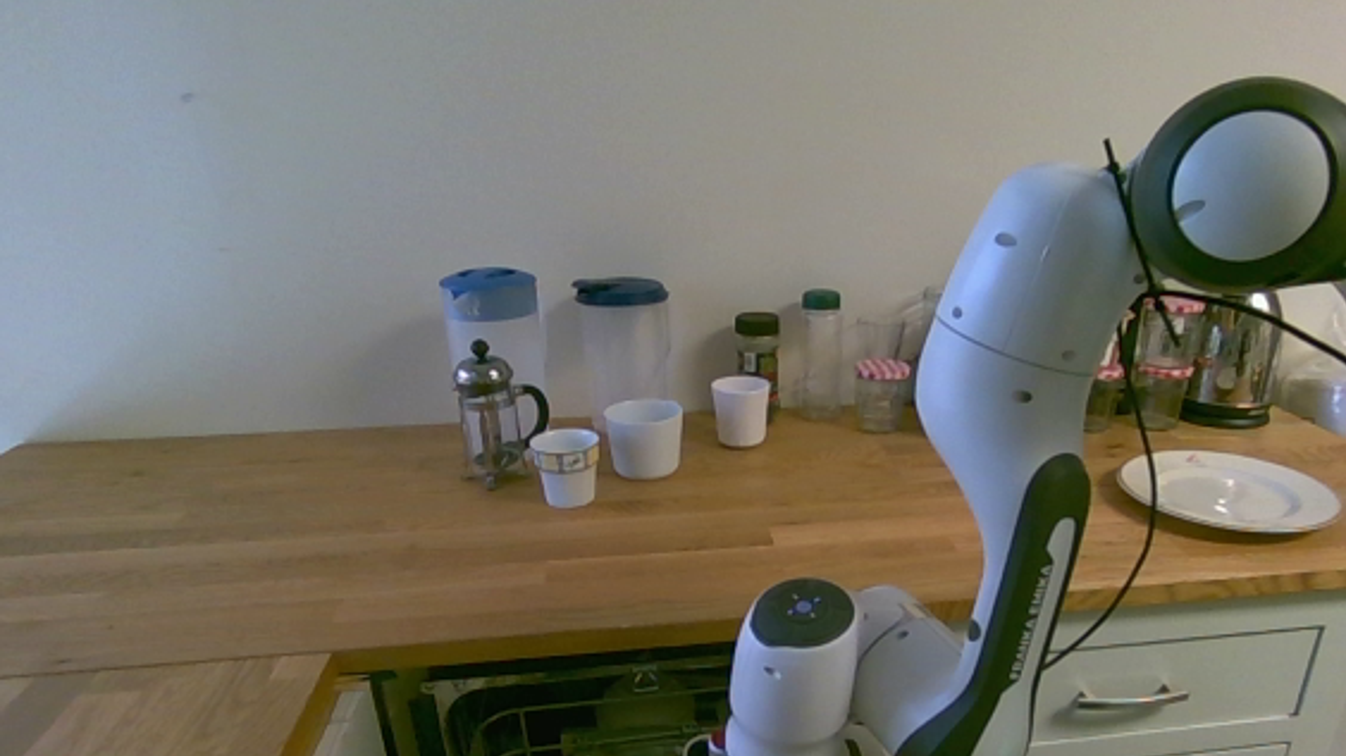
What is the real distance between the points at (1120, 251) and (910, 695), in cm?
31.0
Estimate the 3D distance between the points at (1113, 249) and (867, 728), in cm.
35.9
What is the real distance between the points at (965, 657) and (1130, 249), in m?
0.26
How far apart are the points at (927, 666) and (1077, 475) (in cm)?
16.9
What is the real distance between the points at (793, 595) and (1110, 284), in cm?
28.2
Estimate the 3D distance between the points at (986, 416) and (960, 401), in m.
0.02
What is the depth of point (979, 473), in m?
0.59
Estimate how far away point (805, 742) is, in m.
0.67
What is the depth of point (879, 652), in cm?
68.6
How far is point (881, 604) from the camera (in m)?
0.69
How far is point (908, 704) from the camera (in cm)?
65.0
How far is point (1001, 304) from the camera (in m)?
0.55
